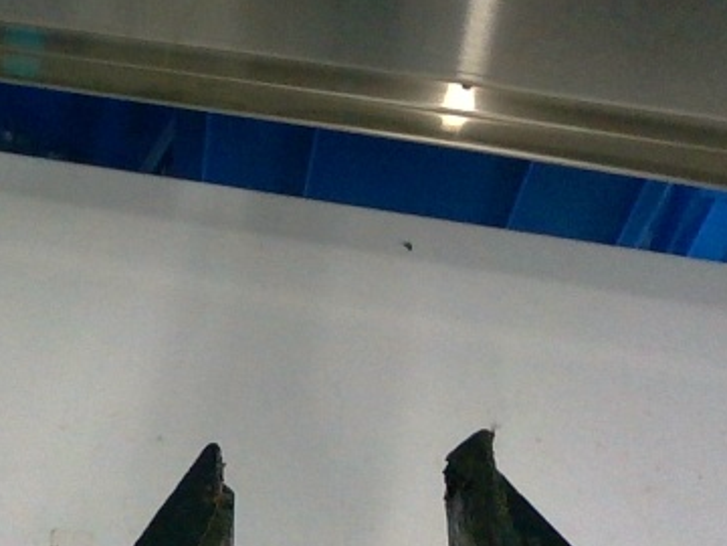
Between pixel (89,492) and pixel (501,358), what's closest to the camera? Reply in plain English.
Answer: Pixel (89,492), I think.
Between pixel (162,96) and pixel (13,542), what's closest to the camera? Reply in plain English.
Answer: Pixel (13,542), I think.
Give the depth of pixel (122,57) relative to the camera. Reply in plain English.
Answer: Roughly 37.3cm from the viewpoint.
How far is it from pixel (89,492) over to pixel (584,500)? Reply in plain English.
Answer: Approximately 21.0cm.
